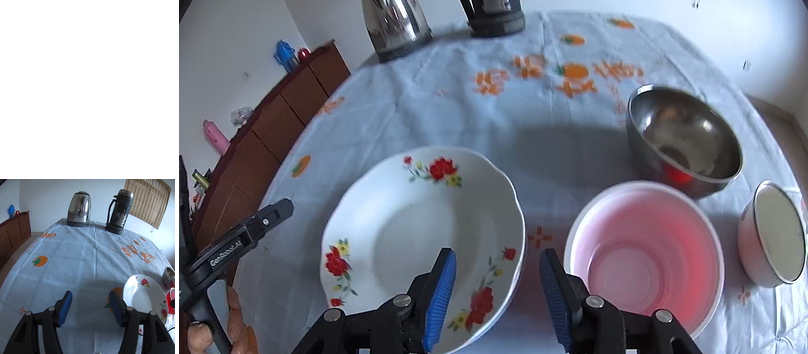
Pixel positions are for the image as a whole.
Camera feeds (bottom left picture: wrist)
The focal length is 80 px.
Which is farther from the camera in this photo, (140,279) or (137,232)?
(137,232)

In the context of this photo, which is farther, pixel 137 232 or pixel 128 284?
pixel 137 232

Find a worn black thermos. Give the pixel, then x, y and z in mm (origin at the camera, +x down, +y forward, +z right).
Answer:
[118, 212], at (-343, 416, 191)

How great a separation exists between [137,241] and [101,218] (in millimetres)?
1344

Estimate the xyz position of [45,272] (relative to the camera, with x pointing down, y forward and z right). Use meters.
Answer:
(0.016, 0.218, -0.120)

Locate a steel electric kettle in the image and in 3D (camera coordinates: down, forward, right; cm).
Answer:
(79, 215), at (-32.5, 45.4, -5.4)

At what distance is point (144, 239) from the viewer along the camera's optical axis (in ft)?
2.16

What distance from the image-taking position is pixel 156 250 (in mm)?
527

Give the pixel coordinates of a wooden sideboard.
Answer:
(1, 241)

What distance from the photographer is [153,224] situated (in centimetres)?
136.5

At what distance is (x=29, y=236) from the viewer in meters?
1.83

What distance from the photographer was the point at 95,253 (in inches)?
12.28

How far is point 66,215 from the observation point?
1.58 meters

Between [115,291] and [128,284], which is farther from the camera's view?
[115,291]

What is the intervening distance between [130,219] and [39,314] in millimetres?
2066

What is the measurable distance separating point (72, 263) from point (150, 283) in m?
0.26

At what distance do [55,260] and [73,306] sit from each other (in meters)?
0.16

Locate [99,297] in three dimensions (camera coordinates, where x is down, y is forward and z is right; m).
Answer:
(0.076, 0.192, 0.028)

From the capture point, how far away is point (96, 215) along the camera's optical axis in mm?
1529

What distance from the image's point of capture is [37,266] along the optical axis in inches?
9.02

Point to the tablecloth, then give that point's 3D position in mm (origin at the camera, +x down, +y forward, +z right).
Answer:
[68,262], at (-12, 259, -60)
